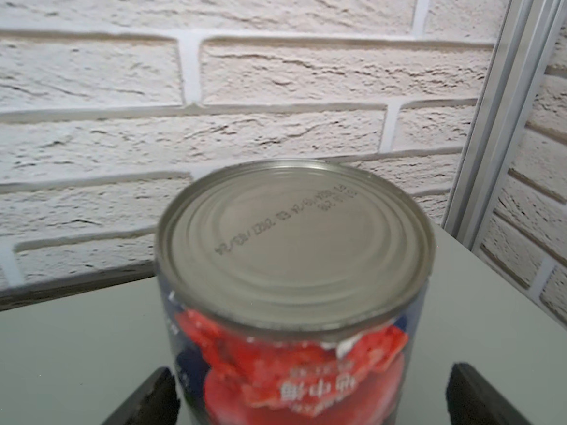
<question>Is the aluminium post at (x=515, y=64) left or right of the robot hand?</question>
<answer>The aluminium post at (x=515, y=64) is positioned to the gripper's right.</answer>
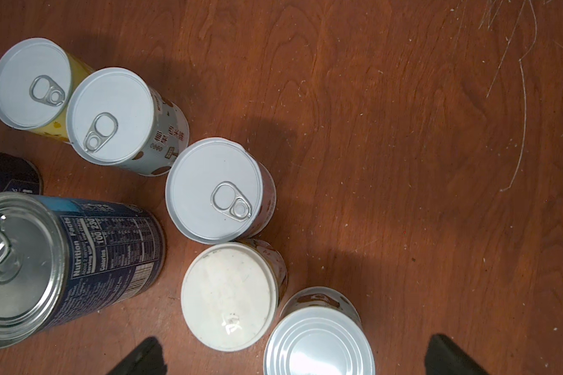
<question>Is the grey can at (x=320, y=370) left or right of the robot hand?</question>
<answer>The grey can at (x=320, y=370) is positioned to the gripper's right.</answer>
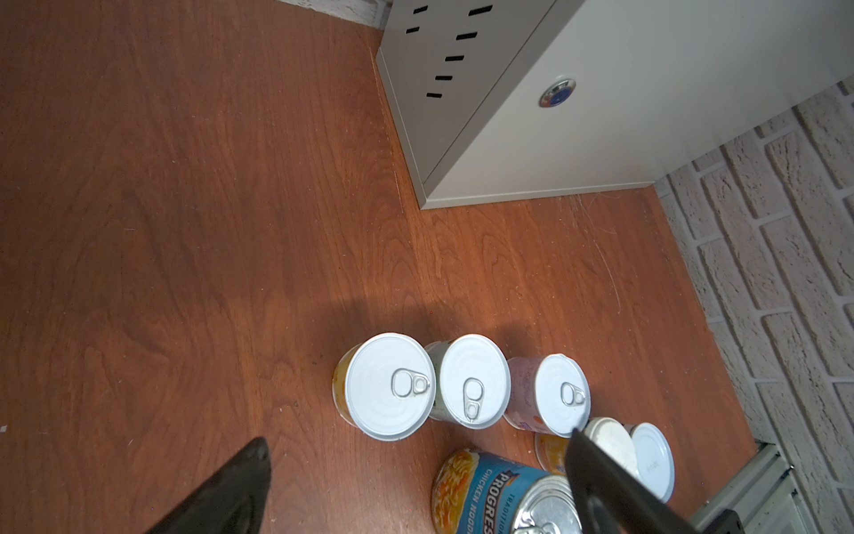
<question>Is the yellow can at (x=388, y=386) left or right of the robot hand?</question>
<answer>The yellow can at (x=388, y=386) is positioned to the gripper's left.</answer>
